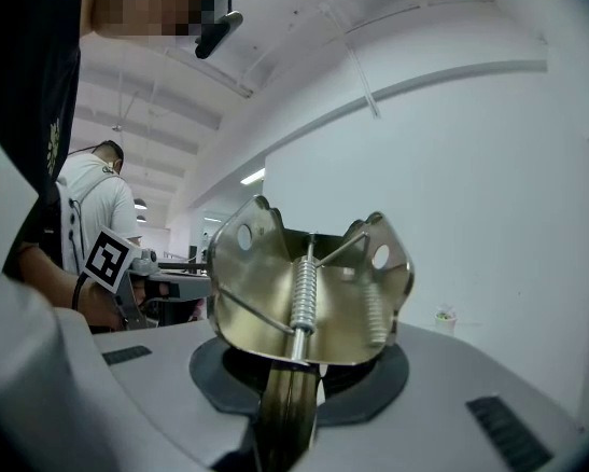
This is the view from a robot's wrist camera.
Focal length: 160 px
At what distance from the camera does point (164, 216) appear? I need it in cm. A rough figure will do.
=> It's about 518 centimeters away.
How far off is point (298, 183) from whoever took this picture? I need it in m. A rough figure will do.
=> 1.11 meters, roughly.
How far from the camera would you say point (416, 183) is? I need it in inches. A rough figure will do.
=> About 24 inches.
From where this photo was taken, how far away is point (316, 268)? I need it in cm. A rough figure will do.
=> Depth: 11 centimeters.
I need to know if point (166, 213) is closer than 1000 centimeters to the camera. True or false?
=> True
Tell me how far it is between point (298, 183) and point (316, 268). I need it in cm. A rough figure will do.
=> Around 108 centimeters, point to point.
